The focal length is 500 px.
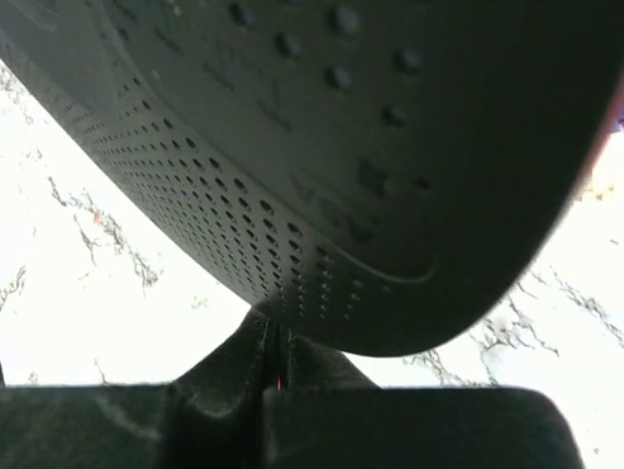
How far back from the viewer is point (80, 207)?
37.8 centimetres

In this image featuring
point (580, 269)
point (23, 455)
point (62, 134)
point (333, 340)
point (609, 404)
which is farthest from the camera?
point (62, 134)

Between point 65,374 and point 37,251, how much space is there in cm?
9.5

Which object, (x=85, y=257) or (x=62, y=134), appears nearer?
(x=85, y=257)

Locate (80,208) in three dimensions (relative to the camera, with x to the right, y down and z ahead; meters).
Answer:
(-0.178, -0.020, 0.377)

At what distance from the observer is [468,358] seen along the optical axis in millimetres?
344

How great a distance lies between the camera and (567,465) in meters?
0.031

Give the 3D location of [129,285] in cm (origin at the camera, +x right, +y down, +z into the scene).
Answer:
(-13.2, 3.7, 35.6)

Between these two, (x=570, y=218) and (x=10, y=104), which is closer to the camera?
(x=570, y=218)

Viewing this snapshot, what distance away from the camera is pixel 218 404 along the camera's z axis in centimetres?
6.9

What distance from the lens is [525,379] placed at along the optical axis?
33.9 centimetres

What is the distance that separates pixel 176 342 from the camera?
343 mm

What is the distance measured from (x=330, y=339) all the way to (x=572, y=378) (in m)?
0.304

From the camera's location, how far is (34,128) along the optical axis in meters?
0.402

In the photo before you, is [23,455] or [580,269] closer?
[23,455]

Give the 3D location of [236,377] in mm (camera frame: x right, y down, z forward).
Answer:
(-13, 24, 83)

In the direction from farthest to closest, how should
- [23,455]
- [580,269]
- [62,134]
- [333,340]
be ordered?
[62,134] > [580,269] > [333,340] > [23,455]

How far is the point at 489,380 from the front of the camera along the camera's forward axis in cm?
33.8

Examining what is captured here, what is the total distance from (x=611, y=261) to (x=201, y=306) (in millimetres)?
305

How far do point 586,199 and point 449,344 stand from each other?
6.44 inches

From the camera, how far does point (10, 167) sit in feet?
1.274

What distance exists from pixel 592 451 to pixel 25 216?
0.434 m

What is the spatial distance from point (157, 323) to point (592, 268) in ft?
1.051
